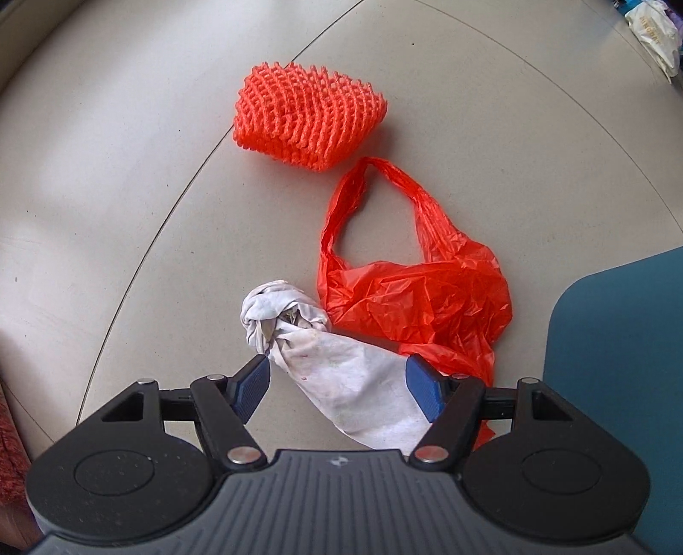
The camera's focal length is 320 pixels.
further back: pixel (533, 233) or pixel (343, 413): pixel (533, 233)
pixel (474, 329)-pixel (415, 53) closer to camera: pixel (474, 329)
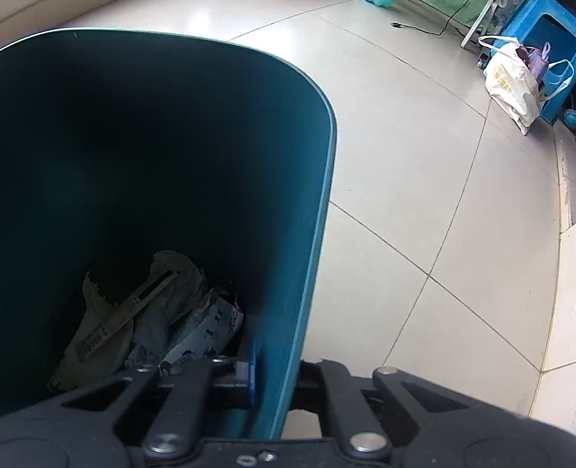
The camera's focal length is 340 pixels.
further back: pixel (169, 122) or pixel (225, 84): pixel (169, 122)
pixel (48, 199)-pixel (493, 235) closer to camera: pixel (48, 199)
